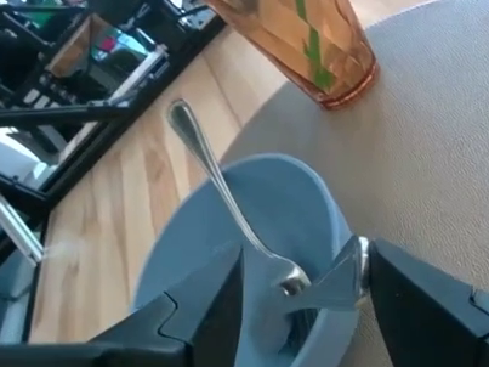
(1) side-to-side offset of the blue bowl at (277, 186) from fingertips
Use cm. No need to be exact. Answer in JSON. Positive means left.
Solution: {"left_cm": 1}
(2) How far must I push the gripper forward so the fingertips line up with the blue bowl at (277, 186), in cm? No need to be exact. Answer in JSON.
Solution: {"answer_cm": 14}
